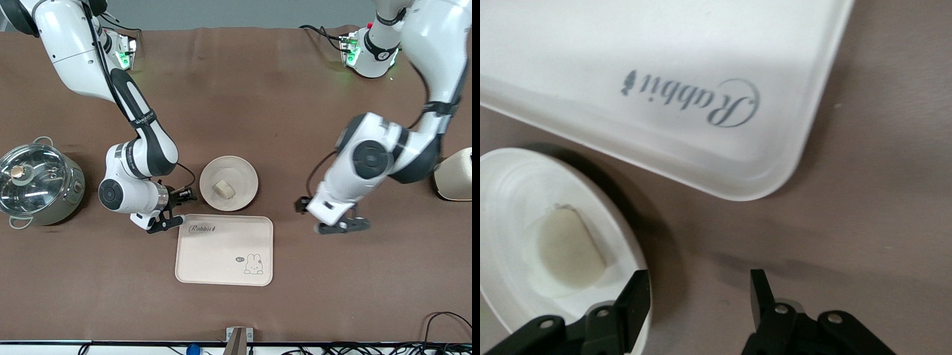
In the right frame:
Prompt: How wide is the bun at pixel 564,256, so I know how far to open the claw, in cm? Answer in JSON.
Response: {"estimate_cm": 5.6}

